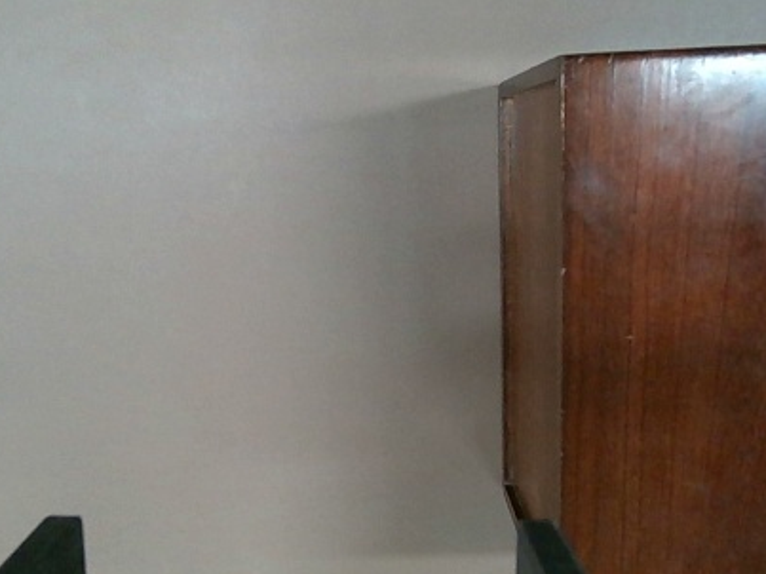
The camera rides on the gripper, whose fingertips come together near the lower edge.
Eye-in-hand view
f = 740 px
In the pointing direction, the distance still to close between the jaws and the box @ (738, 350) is 24 cm.
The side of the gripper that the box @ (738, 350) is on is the right.
